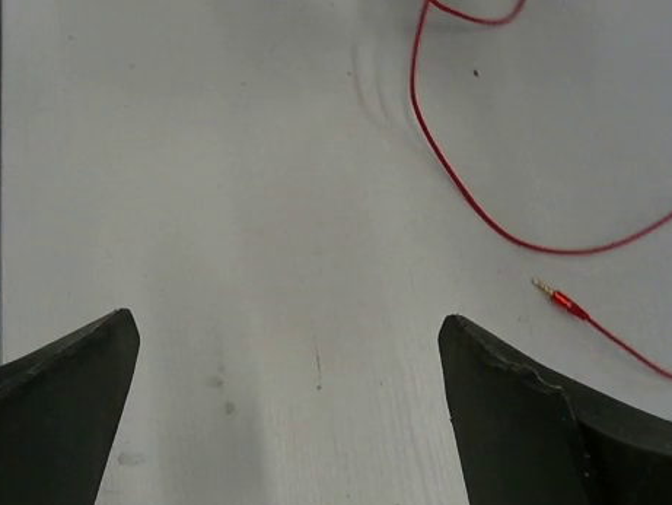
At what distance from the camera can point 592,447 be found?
7.6 cm

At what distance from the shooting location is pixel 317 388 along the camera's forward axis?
0.299m

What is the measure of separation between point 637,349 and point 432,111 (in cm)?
19.7

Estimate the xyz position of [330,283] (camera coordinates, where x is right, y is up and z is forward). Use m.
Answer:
(-0.004, -0.018, 0.319)

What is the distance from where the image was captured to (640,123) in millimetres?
419

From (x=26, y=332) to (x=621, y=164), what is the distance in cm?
38.5

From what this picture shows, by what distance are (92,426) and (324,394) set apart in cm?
18.9

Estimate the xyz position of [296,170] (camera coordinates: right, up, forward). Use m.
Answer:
(-0.023, 0.048, 0.335)

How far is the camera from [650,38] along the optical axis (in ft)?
1.472

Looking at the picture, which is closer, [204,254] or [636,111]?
[204,254]

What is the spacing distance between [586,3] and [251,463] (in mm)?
408

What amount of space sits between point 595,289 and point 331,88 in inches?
8.20

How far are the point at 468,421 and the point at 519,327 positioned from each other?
0.228m

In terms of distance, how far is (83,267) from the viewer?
0.940 feet

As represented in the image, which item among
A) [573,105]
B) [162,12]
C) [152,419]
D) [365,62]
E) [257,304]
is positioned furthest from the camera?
[573,105]

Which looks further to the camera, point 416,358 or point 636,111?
point 636,111

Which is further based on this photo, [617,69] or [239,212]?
[617,69]

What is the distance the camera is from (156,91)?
12.90 inches

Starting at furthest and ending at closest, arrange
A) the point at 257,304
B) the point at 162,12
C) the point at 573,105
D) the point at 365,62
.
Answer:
the point at 573,105
the point at 365,62
the point at 162,12
the point at 257,304

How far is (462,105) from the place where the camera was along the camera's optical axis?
1.252 feet

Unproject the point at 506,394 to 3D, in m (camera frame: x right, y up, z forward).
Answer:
(0.031, -0.026, 0.106)

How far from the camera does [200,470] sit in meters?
0.272

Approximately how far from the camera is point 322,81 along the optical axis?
1.179 feet
